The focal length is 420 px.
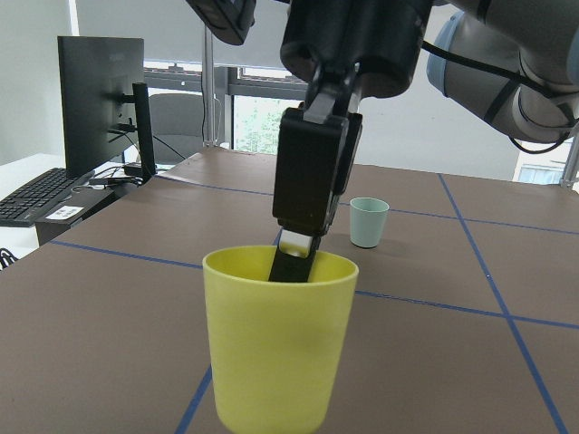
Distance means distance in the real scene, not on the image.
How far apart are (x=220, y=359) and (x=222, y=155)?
115.1cm

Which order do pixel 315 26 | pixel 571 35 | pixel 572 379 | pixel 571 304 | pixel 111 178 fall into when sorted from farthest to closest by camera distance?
pixel 111 178, pixel 571 304, pixel 572 379, pixel 571 35, pixel 315 26

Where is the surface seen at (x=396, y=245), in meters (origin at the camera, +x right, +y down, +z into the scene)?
(0.219, 0.057, 0.859)

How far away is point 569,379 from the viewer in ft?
1.75

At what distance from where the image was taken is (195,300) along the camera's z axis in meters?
0.63

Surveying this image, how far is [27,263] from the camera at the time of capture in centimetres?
69.2

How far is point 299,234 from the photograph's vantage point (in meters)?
0.28

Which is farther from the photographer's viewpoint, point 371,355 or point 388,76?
point 371,355

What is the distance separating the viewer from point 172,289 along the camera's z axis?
654 millimetres

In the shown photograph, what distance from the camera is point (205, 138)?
1.44m

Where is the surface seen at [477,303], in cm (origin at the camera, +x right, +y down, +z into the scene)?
(30.6, 14.1, 68.1)

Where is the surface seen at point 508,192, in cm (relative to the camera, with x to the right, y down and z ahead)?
(64.0, -7.1, 122.6)

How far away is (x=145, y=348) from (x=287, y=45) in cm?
42.0

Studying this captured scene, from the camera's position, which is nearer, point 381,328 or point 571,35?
point 571,35

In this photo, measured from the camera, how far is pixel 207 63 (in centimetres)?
135.5

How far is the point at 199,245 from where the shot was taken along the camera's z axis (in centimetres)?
79.7

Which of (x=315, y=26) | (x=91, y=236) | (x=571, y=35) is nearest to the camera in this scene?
(x=315, y=26)

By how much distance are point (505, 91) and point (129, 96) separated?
1036 millimetres

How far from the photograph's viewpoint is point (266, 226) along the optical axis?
2.927 feet

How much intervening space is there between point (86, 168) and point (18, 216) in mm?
215

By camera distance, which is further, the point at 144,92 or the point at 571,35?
the point at 144,92

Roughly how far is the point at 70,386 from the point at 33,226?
0.69 metres

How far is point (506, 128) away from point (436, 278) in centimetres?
33.2
